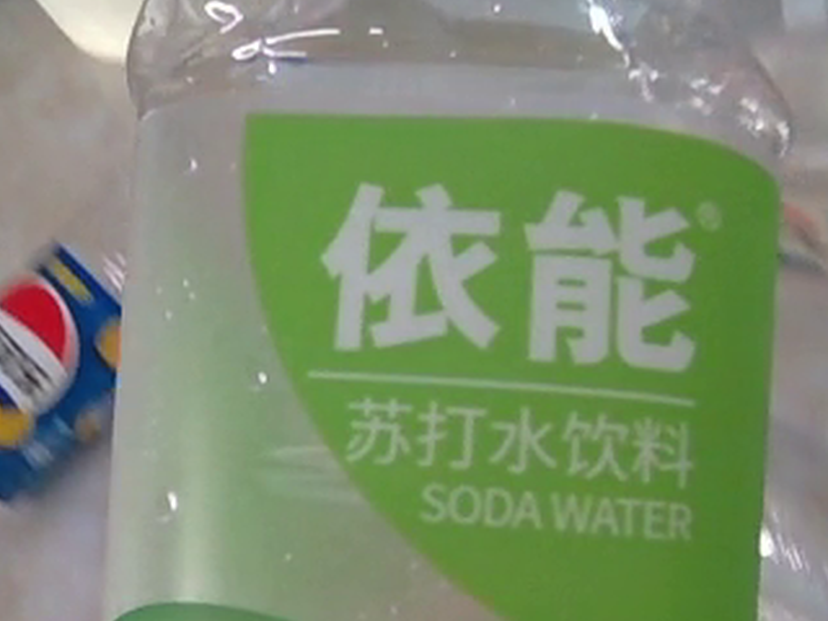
Q: The green label seen at (521, 311) less wide than 2 cm?
A: No.
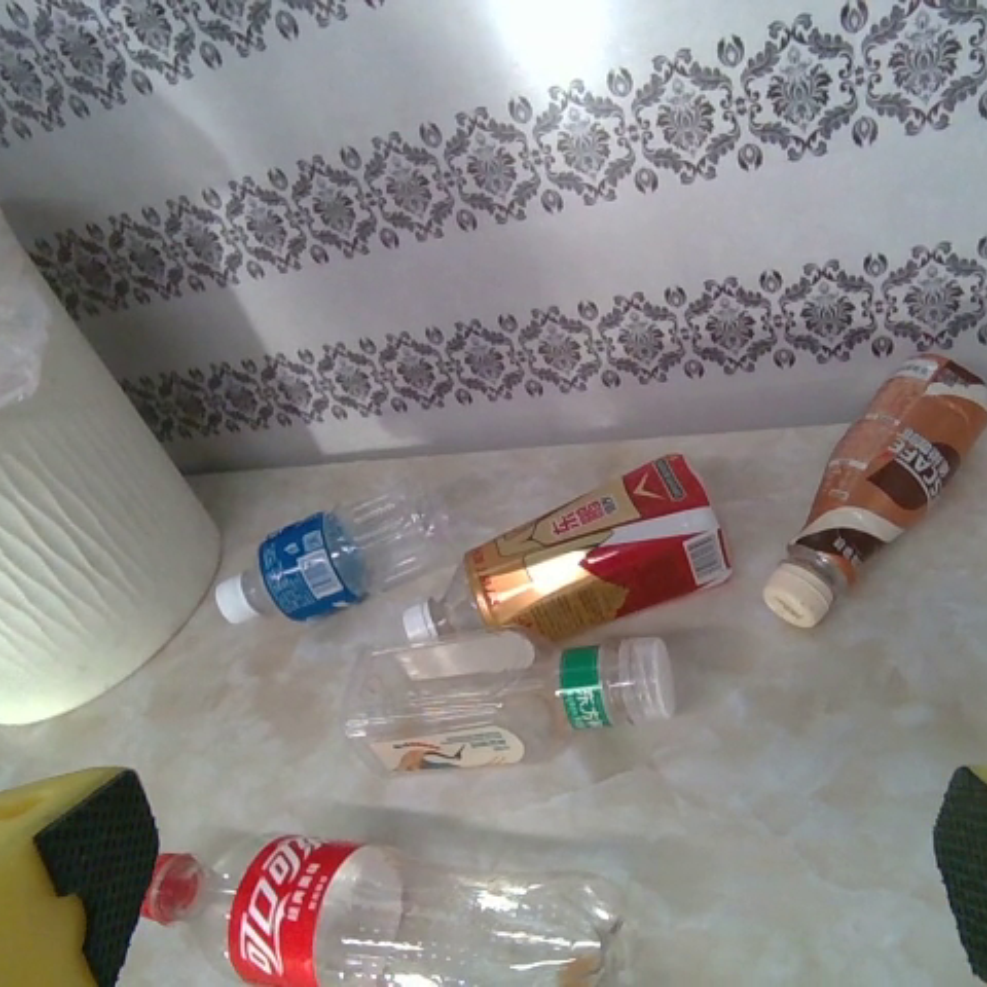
Q: The blue-labelled bottle seen at (348, 554) less wide than 10 cm?
A: Yes.
